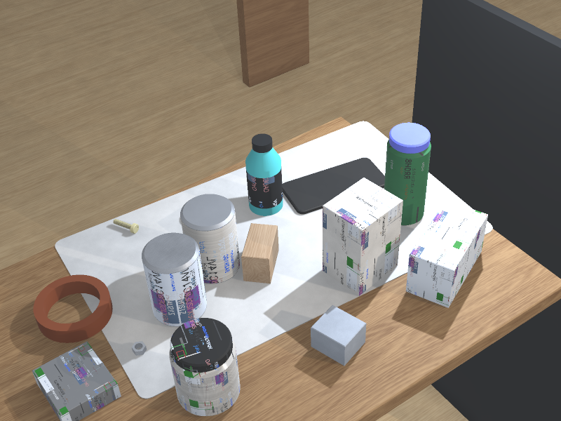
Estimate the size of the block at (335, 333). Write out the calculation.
Actual size ≈ 6.5 cm
Edges: (316, 322), (360, 347)
Apparent size = √((360 − 316)² + (347 − 322)²) = 51 px
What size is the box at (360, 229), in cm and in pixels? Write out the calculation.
Actual size ≈ 15.7 cm
Edges: (355, 292), (365, 178)
Apparent size = √((365 − 355)² + (292 − 178)²) = 114 px
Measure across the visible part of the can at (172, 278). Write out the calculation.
Actual size ≈ 7.1 cm
Edges: (147, 284), (202, 273)
Apparent size = √((202 − 147)² + (284 − 273)²) = 56 px
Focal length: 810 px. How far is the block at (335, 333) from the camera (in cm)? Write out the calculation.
Distance = focal length × actual size ÷ apparent size = 810 × 6.5 ÷ 51 = 103.2 cm
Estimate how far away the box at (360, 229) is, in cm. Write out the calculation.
Distance = focal length × actual size ÷ apparent size = 810 × 15.7 ÷ 114 = 111.6 cm
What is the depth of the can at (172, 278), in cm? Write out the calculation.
Distance = focal length × actual size ÷ apparent size = 810 × 7.1 ÷ 56 = 102.7 cm
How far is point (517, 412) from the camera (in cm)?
169.9
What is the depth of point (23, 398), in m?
1.012
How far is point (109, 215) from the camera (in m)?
2.466
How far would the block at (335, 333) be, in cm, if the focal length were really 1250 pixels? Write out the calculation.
Distance = focal length × actual size ÷ apparent size = 1250 × 6.5 ÷ 51 = 159.3 cm
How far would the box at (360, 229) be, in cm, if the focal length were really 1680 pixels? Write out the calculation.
Distance = focal length × actual size ÷ apparent size = 1680 × 15.7 ÷ 114 = 231.4 cm
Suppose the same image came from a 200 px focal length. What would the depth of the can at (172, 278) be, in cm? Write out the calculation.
Distance = focal length × actual size ÷ apparent size = 200 × 7.1 ÷ 56 = 25.4 cm
